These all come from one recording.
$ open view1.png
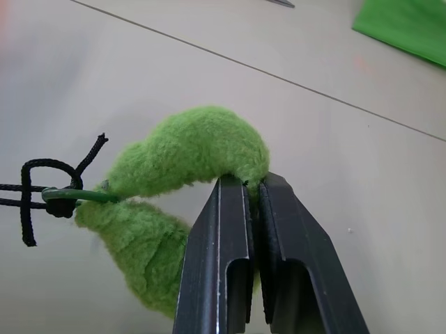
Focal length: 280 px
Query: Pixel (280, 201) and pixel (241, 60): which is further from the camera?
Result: Pixel (241, 60).
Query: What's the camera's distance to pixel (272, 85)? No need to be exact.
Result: 8 inches.
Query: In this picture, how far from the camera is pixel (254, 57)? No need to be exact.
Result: 9 inches.
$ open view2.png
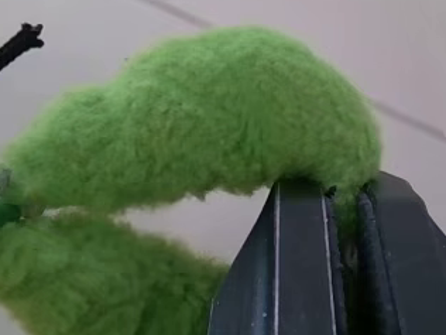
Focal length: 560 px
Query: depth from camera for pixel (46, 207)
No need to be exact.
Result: 3 inches.
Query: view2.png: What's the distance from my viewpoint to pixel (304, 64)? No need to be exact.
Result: 4 inches.
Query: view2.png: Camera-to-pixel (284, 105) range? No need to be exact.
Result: 3 inches.
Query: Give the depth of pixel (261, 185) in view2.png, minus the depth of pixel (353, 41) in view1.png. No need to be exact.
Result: -8 inches.
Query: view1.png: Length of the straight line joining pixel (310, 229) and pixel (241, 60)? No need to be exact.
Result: 7 inches.
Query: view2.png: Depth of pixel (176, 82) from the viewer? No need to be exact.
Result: 4 inches.
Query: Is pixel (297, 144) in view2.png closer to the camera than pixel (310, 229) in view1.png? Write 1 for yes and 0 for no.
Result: 0
